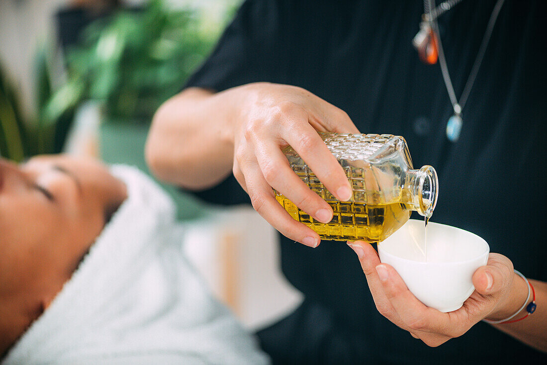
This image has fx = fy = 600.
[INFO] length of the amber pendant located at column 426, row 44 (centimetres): 4.1
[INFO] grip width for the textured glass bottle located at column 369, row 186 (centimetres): 7.5
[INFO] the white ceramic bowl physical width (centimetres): 6.8
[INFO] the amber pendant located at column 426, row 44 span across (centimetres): 2.2
